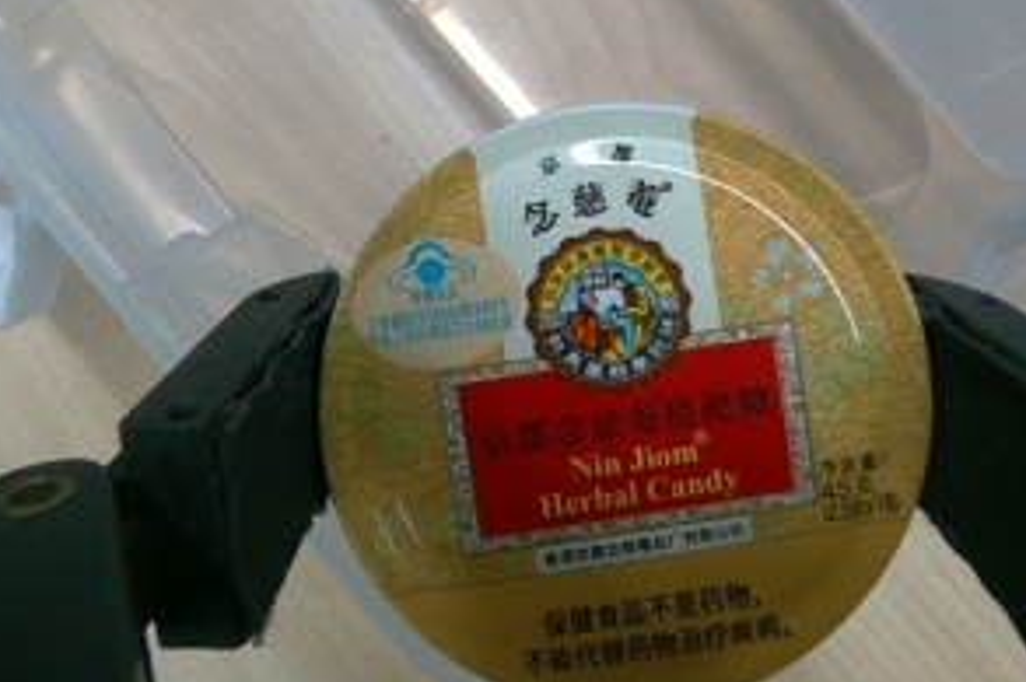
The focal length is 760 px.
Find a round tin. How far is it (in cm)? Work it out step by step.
Pixel: (625, 403)
Endpoints: (323, 395), (929, 395)
Size in the image = 929 - 323 = 606 px
True size ≈ 6.3 cm
Depth = focal length × true size / size in the image = 760 × 6.3 / 606 = 7.9 cm
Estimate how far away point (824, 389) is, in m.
0.078
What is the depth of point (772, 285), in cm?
7.8
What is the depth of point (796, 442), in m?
0.078
